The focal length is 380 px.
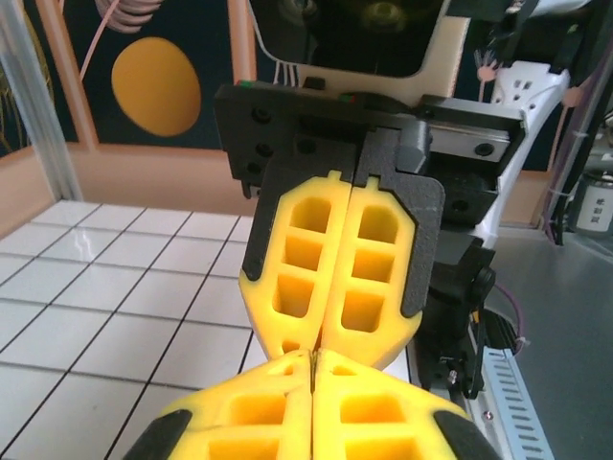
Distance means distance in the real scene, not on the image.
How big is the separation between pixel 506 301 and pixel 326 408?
57.8 cm

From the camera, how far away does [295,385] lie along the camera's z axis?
0.073 metres

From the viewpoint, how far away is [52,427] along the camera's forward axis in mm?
384

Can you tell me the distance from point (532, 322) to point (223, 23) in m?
0.679

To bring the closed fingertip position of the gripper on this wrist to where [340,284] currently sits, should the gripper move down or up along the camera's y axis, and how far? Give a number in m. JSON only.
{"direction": "up", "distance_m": 0.020}

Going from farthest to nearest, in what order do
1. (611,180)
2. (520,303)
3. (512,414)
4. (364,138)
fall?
(611,180) → (520,303) → (512,414) → (364,138)

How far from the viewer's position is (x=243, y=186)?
0.174 m

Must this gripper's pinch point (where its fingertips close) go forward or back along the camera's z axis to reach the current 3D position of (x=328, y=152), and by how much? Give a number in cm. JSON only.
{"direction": "forward", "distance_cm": 2.2}

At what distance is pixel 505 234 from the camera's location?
71.4cm

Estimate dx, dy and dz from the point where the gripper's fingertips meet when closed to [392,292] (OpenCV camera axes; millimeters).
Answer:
(22, -18, 8)

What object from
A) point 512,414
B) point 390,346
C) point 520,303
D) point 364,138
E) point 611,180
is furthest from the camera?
point 611,180

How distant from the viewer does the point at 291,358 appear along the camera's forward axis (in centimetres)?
8.5

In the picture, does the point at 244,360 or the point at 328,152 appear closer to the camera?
the point at 328,152

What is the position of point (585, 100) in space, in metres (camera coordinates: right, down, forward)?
(0.458, -0.215, 0.611)

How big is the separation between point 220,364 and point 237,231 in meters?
0.305

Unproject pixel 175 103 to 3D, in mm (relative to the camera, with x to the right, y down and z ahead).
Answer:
(-251, -251, 734)

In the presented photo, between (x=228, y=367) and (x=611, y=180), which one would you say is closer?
(x=228, y=367)

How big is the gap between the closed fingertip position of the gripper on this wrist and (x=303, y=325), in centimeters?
1.2

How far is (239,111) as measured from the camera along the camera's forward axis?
0.125m

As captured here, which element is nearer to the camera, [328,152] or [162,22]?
[328,152]

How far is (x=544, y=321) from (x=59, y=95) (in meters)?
0.947

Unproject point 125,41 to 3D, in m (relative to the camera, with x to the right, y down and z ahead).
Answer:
(-0.327, -0.348, 0.686)

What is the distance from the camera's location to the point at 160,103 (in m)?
0.738

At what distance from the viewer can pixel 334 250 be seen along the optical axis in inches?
4.14

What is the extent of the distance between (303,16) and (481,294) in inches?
15.72

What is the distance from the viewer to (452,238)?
0.496 feet
